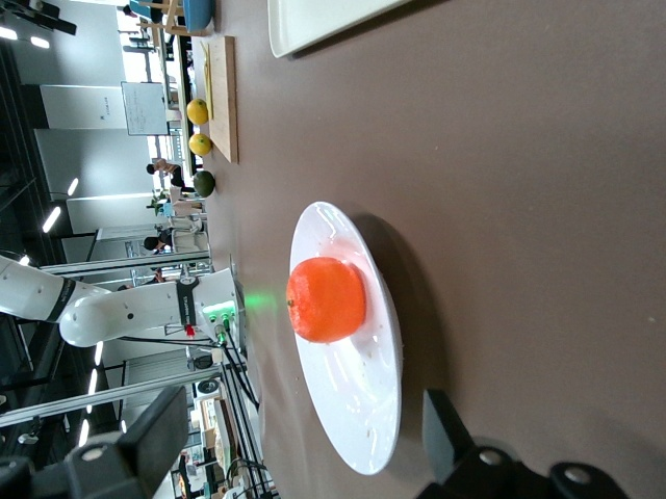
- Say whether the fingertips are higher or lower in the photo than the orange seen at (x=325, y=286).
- In the photo, the fingertips appear lower than the orange seen at (x=325, y=286).
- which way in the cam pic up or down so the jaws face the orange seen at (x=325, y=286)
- I'd say up.
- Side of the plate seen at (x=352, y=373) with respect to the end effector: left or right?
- Hmm, right.
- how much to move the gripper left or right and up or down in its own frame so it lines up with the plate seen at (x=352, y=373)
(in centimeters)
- You'd move 2.9cm right and 8.1cm down.
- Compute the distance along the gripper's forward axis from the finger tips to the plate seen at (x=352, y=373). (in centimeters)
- Still 21.0cm.
